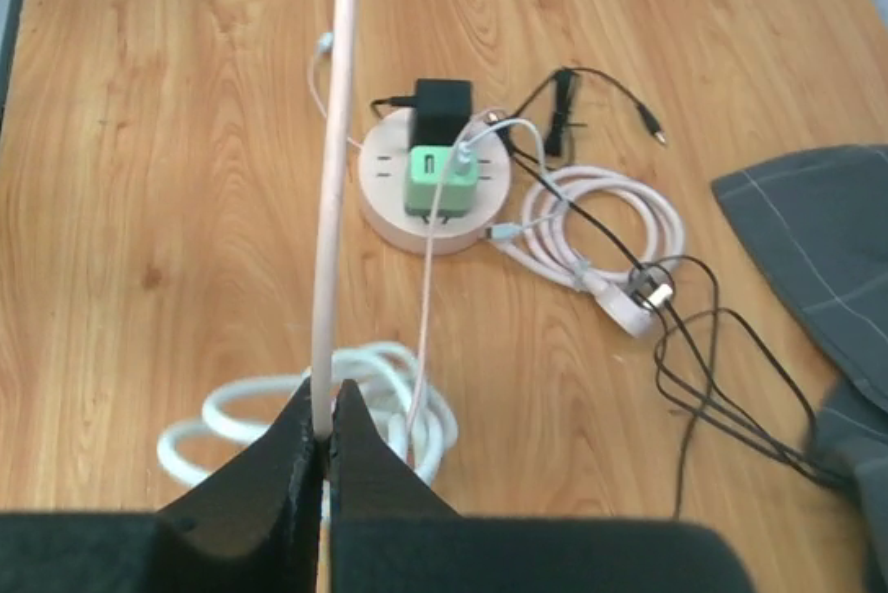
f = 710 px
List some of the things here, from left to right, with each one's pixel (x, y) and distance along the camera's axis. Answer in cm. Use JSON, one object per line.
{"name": "round white power strip", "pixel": [382, 159], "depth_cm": 47.1}
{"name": "green charger", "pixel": [428, 164], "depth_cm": 42.7}
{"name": "black power adapter", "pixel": [441, 108], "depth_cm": 41.8}
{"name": "black cable", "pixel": [565, 82], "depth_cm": 53.1}
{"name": "black cable", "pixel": [710, 404], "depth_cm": 43.0}

